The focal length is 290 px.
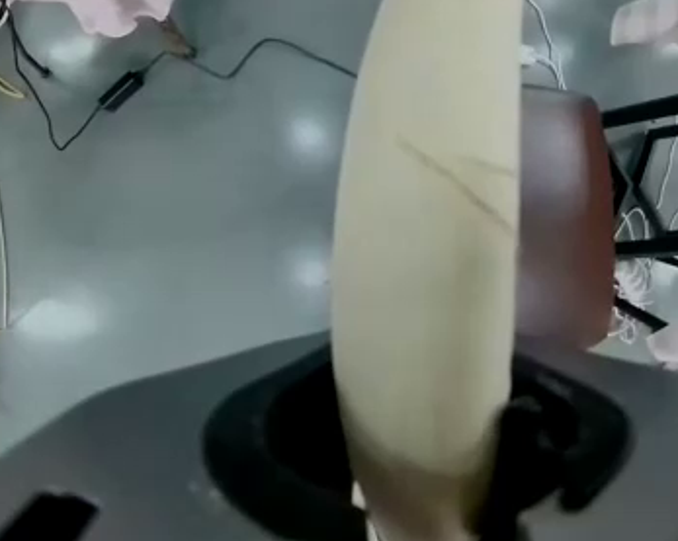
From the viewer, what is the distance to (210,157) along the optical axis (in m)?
0.677

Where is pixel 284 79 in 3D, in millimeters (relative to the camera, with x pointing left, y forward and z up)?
(160, 643, 463)

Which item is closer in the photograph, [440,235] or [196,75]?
[440,235]

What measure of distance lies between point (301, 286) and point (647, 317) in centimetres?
92.7

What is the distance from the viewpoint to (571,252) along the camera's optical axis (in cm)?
29.7

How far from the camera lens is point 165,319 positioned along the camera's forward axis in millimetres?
749

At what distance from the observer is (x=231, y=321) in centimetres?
75.4

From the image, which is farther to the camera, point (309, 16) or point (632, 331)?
point (632, 331)

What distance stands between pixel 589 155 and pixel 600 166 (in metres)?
0.029

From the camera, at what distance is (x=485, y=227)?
0.056 meters

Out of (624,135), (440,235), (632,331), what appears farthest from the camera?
(632,331)

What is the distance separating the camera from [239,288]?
740mm

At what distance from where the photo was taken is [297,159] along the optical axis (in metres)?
0.684

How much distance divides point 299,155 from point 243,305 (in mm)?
388

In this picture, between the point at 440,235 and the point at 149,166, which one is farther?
the point at 149,166

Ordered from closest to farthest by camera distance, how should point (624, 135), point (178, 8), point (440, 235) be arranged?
1. point (440, 235)
2. point (178, 8)
3. point (624, 135)

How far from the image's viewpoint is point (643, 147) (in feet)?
2.175

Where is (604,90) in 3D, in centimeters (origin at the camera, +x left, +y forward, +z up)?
(-95.1, 64.0, 60.6)

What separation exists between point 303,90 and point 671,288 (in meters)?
1.632

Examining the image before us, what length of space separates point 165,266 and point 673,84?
2.133 meters

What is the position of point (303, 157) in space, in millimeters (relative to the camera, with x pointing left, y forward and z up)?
(93, 684, 267)

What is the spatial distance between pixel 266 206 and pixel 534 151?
59.0 centimetres

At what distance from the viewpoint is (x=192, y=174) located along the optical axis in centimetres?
68.4
